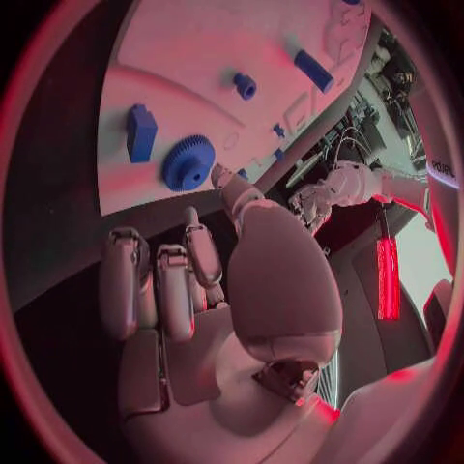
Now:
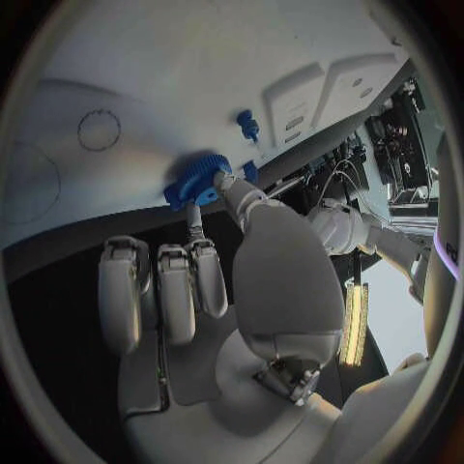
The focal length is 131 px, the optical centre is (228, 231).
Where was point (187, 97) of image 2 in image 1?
[258, 125]
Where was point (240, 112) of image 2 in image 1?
[275, 125]
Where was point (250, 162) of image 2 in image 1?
[278, 149]
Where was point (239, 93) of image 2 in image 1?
[275, 118]
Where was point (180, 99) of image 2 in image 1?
[256, 127]
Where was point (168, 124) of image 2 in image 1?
[250, 137]
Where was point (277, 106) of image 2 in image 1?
[291, 117]
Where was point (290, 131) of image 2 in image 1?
[299, 125]
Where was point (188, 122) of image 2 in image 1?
[256, 135]
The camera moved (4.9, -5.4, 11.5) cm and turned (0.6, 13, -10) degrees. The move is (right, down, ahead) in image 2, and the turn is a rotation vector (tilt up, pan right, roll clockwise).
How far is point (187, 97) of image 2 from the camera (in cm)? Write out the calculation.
In image 1: (258, 125)
Lens distortion: too large to triangulate
Depth by eye ≈ 5.6 cm
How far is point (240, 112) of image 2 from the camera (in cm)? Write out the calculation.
In image 1: (275, 125)
Lens distortion: too large to triangulate
Depth by eye ≈ 8.7 cm
